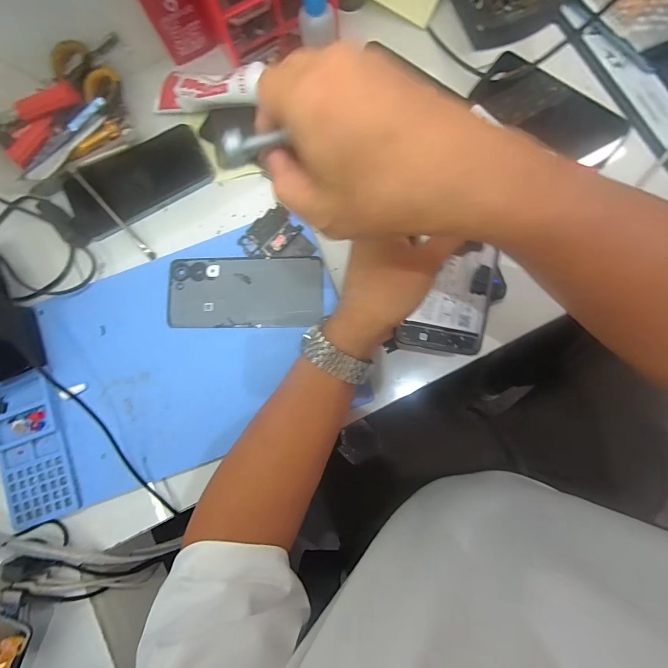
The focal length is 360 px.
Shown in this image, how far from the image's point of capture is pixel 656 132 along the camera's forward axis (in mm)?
374

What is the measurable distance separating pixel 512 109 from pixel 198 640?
3.135 feet

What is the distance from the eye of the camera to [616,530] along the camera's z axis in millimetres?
267

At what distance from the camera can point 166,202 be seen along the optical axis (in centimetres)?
39.9

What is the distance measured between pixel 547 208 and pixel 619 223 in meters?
0.035

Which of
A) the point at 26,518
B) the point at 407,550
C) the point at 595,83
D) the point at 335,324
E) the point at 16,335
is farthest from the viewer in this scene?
the point at 16,335

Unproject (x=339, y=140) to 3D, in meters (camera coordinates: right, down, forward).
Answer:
(0.002, -0.085, 0.156)

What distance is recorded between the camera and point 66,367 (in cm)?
36.7

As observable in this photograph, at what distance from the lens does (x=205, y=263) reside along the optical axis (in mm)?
376

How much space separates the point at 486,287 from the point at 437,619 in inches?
9.44

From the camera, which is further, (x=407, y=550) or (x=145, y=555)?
(x=145, y=555)

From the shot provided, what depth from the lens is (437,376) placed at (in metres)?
0.354

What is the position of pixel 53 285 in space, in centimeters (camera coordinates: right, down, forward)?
(-30.4, -5.3, 38.6)

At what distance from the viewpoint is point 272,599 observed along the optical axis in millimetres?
267

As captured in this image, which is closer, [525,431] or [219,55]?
[219,55]

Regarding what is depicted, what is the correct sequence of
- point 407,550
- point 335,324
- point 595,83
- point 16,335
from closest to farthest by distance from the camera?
1. point 335,324
2. point 407,550
3. point 595,83
4. point 16,335

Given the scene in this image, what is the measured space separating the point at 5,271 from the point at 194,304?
18.6 centimetres

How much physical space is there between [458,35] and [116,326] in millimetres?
498

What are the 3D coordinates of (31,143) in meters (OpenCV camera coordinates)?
(-0.331, -0.209, 0.390)

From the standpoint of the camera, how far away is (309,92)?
0.495 feet

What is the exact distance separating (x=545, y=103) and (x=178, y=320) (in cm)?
84.9

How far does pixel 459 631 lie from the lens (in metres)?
0.208

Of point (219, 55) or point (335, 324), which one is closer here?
point (335, 324)
